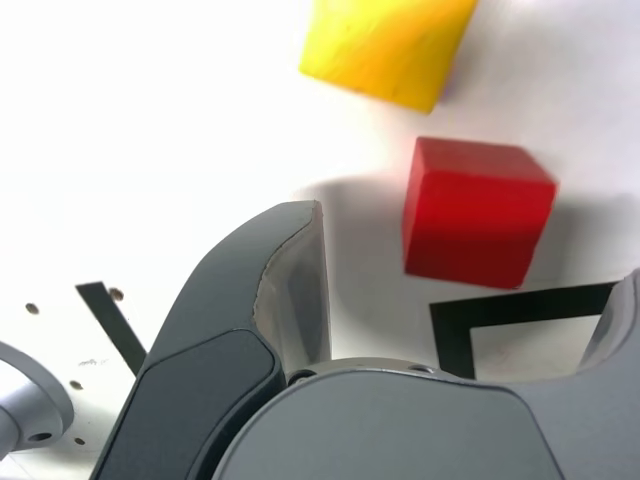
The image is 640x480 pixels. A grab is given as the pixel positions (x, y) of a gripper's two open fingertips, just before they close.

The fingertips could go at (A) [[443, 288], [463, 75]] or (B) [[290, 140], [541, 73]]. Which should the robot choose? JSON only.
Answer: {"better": "A", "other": "slips"}

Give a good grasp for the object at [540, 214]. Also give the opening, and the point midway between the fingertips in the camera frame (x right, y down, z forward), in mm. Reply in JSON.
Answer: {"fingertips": [[349, 213], [591, 173]], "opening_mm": 84, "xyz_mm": [53, -17, 142]}

